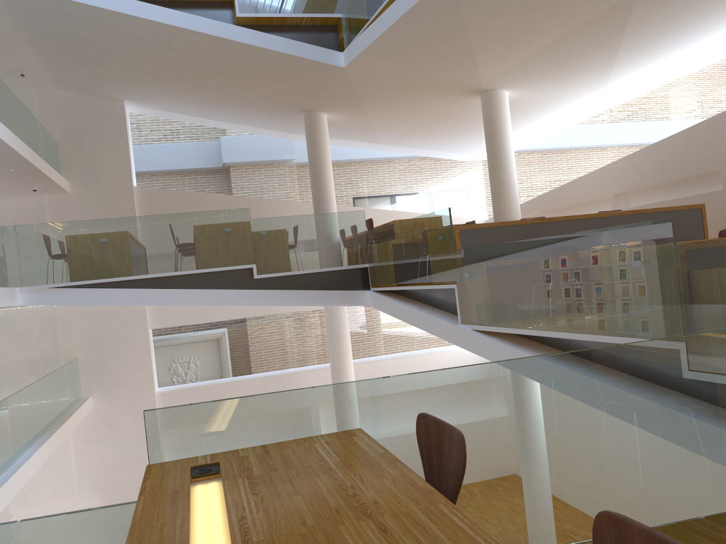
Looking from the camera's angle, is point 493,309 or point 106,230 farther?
point 106,230

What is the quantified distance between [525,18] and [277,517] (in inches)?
269

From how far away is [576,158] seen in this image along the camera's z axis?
36.5 ft

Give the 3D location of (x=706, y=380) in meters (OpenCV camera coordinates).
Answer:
(1.45, 0.46, 2.65)

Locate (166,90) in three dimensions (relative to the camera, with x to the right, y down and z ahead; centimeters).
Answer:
(-349, -324, 1120)

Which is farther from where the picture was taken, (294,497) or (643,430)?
(643,430)

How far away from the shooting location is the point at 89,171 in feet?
39.6

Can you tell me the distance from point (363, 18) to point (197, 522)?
7701mm

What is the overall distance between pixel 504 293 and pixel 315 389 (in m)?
3.65

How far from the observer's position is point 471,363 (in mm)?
14124

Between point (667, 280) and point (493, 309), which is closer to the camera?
point (667, 280)

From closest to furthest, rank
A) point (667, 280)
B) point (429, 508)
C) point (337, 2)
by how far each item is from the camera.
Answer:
point (429, 508), point (667, 280), point (337, 2)

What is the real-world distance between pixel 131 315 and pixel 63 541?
34.7ft

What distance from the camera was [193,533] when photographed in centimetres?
155

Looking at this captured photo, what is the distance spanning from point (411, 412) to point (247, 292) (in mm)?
6339

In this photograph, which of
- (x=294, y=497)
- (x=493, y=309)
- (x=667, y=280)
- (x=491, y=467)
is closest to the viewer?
(x=294, y=497)

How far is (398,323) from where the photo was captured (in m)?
14.0

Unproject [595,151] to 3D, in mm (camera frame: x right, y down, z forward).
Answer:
(3907, -2034, 10581)

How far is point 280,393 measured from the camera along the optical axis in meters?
2.32

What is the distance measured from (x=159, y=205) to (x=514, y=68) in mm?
7332

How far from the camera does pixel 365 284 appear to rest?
919cm

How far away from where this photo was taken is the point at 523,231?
6.75m

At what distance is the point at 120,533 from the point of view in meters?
2.21
